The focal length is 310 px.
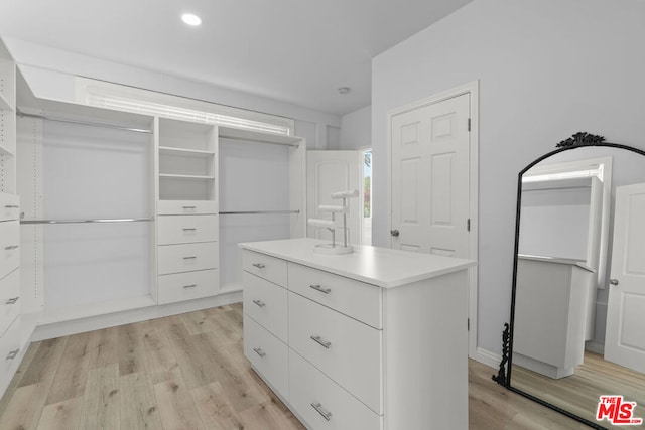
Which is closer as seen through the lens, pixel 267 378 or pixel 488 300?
pixel 267 378

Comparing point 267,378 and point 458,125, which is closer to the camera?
point 267,378

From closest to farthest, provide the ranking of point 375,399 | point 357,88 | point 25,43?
1. point 375,399
2. point 25,43
3. point 357,88

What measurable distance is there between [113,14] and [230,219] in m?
2.35

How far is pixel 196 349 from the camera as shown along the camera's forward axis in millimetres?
2463

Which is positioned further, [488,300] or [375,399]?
[488,300]

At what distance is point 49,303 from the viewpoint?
297cm

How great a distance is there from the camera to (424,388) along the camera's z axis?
47.8 inches

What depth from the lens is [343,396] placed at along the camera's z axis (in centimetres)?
126

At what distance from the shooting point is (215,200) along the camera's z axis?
346 cm

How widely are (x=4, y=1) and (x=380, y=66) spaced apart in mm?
3018

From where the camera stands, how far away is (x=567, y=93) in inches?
70.9

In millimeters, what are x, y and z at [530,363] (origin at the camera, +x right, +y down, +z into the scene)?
(1265, 900, 1864)

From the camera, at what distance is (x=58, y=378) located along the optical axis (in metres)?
2.06

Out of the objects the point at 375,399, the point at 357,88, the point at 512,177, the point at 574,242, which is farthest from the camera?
the point at 357,88

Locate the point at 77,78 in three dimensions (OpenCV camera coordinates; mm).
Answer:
(-2423, -1353, 3029)

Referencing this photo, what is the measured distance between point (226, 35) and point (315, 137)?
2259mm

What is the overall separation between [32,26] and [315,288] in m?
3.29

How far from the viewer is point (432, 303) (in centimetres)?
124

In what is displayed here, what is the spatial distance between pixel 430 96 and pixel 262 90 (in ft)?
7.43

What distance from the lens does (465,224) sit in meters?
2.35

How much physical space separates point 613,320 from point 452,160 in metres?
1.39

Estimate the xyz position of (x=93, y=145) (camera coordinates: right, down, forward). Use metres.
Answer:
(-2.34, -0.71, 3.14)
